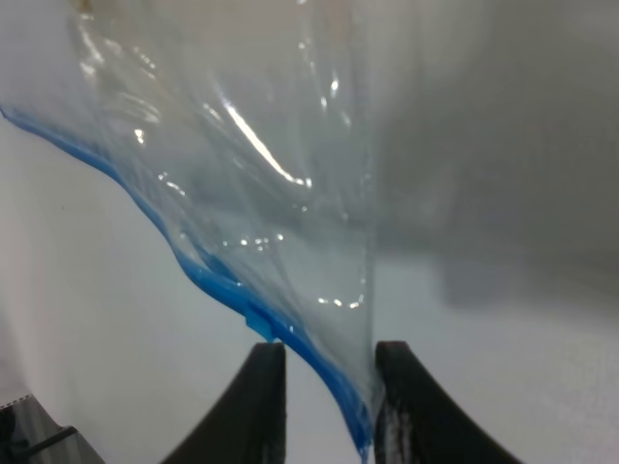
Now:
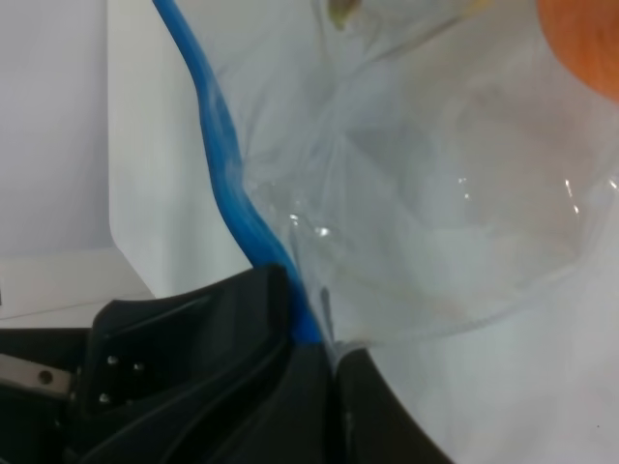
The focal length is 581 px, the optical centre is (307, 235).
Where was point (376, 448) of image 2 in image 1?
on the gripper
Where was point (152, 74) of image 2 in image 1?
out of view
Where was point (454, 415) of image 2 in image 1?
[172, 344]
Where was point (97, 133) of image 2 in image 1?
out of view
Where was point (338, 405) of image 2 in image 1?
on the gripper
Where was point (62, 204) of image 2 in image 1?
out of view
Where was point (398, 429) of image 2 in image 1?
on the gripper
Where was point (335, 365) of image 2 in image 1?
on the gripper
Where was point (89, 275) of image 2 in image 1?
out of view
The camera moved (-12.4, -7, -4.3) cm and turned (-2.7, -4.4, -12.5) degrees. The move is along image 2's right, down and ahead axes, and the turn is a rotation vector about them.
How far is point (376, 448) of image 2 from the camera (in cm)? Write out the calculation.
Match in image 1: it moves with the camera, so can't triangulate
Depth by eye: about 8.0 cm
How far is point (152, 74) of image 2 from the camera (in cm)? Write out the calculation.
Match in image 1: out of view, so can't triangulate
Depth by eye: about 57.5 cm
